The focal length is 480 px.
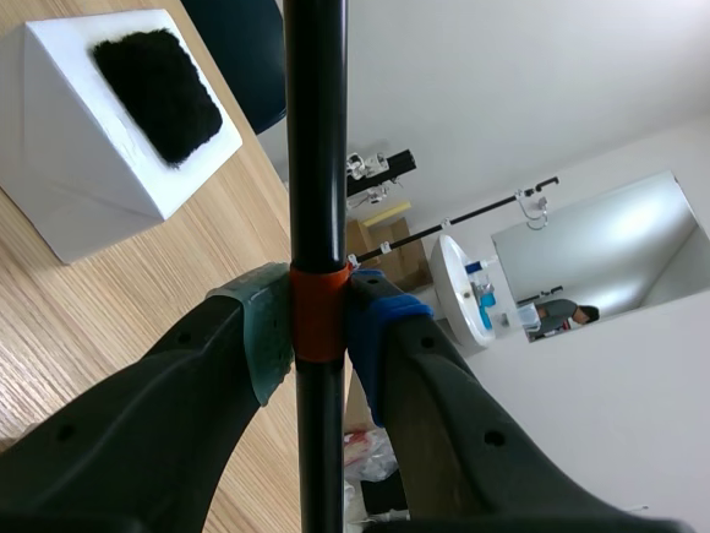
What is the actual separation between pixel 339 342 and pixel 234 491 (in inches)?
12.10

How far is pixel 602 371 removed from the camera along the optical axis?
2.294 metres

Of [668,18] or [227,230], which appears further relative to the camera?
[668,18]

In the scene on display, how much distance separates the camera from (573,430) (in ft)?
7.397

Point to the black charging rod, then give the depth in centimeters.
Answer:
[317,129], 9.2 centimeters

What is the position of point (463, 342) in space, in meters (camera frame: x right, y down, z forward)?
(0.528, 0.371, 2.323)

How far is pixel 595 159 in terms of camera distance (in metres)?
2.520

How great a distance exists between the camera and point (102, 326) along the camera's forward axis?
0.304 m

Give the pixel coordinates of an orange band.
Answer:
(317, 316)

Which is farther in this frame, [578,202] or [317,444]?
[578,202]

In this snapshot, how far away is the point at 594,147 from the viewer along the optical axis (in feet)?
7.916

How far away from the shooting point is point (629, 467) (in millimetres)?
2154

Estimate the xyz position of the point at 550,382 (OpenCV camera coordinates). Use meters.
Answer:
(0.969, 0.578, 2.341)

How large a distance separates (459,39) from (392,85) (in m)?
0.279

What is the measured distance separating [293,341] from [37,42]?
21.8cm

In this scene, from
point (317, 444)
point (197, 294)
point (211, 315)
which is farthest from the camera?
point (197, 294)

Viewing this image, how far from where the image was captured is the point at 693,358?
7.233ft

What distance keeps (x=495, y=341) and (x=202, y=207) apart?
226.7cm

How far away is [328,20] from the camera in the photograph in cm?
8.7
